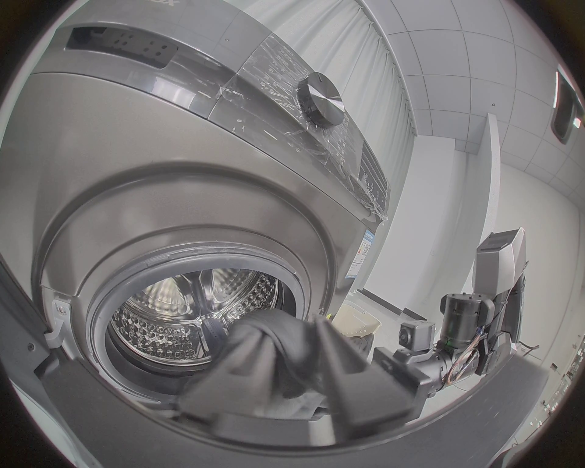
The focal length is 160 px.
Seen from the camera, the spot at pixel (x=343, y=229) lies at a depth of 25 centimeters.
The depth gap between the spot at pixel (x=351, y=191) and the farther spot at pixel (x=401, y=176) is 174 centimeters.
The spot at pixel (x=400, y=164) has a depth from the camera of 182 centimeters.
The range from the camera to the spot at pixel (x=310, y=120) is 13 centimeters.
